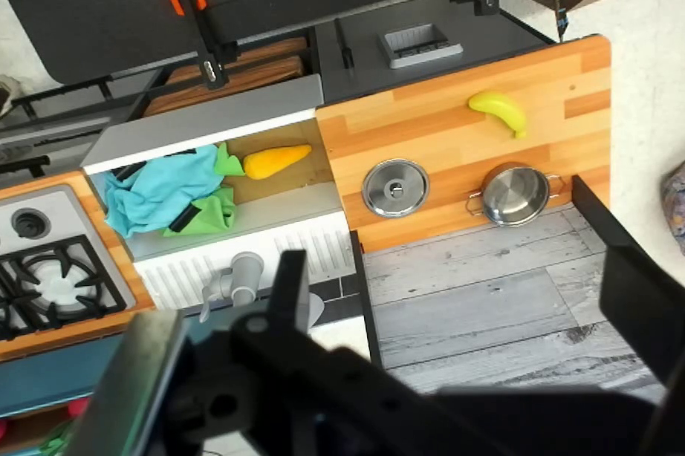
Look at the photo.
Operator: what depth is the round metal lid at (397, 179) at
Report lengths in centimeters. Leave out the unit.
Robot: 80.1
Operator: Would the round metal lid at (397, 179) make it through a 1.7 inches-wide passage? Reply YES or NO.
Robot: NO.
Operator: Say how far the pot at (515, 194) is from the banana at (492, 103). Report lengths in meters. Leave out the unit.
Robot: 0.166
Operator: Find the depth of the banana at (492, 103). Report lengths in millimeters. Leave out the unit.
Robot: 730
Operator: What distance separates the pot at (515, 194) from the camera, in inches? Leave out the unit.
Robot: 32.6
